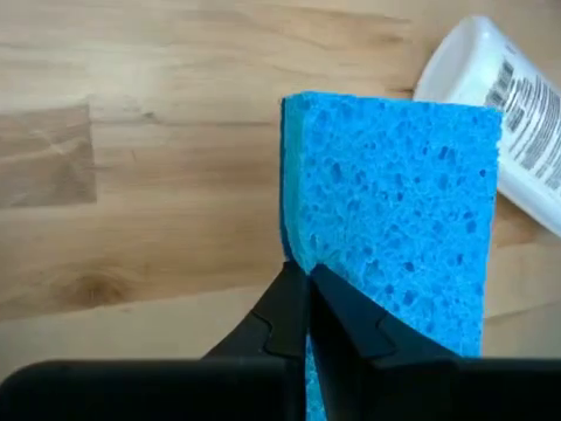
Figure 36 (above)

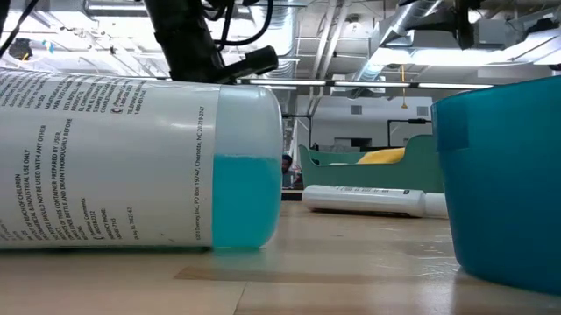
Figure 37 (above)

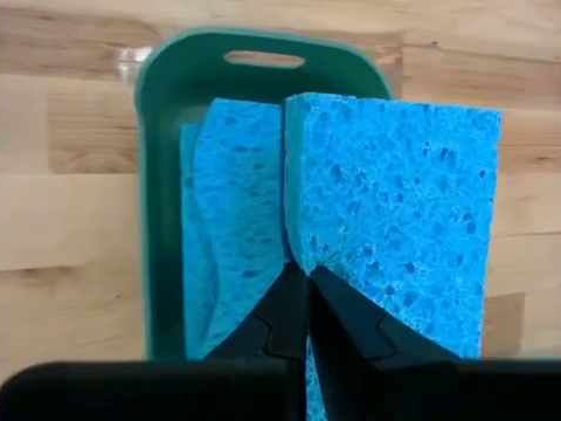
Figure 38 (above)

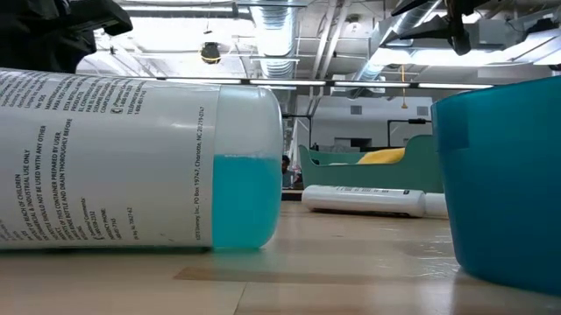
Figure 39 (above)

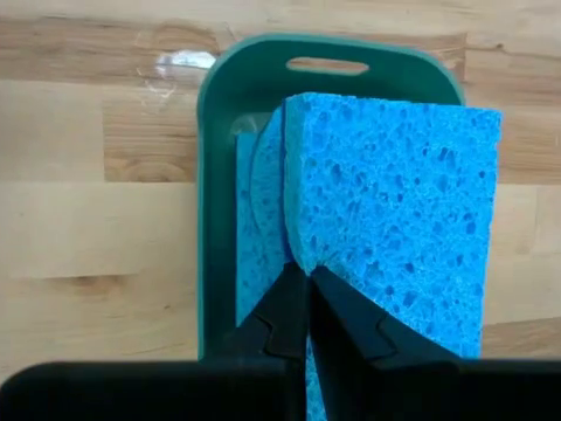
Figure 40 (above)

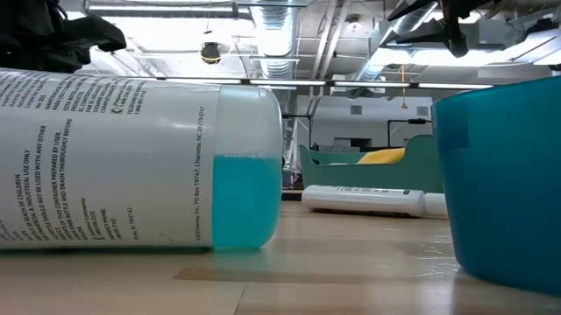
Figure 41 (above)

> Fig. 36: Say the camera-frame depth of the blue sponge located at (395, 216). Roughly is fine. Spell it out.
Eleven centimetres.
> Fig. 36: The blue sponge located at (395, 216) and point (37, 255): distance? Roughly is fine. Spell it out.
Fourteen centimetres.
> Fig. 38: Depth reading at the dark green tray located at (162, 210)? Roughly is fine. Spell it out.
Eighteen centimetres.
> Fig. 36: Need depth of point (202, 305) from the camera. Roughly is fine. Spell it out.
Seventeen centimetres.
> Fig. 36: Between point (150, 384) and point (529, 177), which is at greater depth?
Point (529, 177).
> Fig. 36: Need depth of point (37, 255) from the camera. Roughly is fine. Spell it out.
Fifteen centimetres.
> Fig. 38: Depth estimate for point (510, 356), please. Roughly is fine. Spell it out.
Twenty-nine centimetres.
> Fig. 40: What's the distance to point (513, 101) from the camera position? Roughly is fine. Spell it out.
Twenty-three centimetres.
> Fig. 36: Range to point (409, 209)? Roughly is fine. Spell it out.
Eleven centimetres.
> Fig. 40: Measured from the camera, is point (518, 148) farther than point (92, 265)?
Yes.
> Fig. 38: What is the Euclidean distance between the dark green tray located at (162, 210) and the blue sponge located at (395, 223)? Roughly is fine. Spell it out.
Twelve centimetres.
